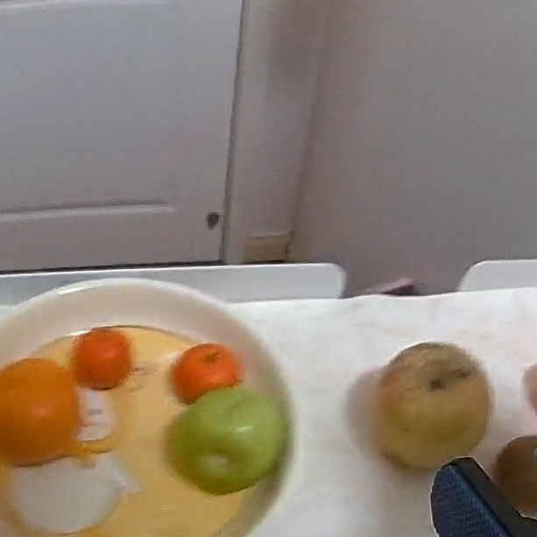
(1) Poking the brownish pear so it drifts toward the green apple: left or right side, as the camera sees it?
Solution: right
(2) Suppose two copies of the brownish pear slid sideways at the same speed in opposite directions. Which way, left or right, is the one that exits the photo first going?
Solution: right
